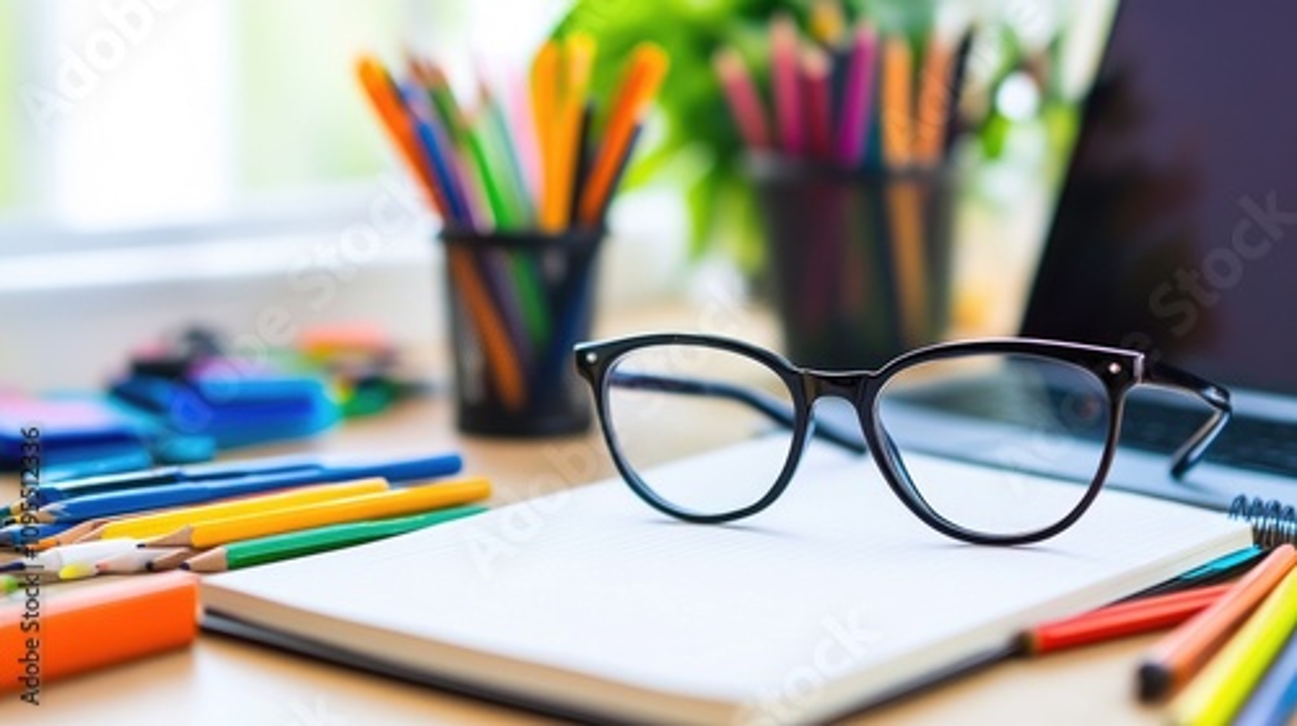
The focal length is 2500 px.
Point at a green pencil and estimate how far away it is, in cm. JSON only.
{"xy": [317, 540], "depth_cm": 64.0}
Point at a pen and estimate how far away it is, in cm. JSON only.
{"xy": [245, 486], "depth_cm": 69.3}
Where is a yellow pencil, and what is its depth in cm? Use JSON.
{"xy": [325, 514], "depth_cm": 66.1}
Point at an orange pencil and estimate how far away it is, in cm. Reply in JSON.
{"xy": [904, 187], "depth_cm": 93.2}
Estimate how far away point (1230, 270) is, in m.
0.804
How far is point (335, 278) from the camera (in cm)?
106.1
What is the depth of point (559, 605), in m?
0.582
